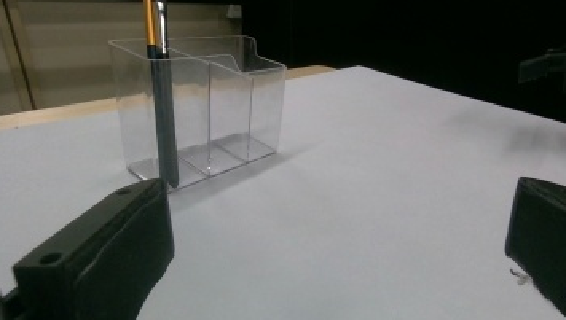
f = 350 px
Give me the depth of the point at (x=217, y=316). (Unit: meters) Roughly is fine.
about 0.18 meters
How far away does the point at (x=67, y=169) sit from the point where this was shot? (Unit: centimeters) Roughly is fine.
about 28 centimeters
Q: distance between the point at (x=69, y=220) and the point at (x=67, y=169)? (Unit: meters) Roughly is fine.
about 0.07 meters
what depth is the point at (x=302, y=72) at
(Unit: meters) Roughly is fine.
about 0.73 meters
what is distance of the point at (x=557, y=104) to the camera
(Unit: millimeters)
about 975 millimeters
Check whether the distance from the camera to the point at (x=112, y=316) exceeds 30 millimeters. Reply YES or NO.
YES
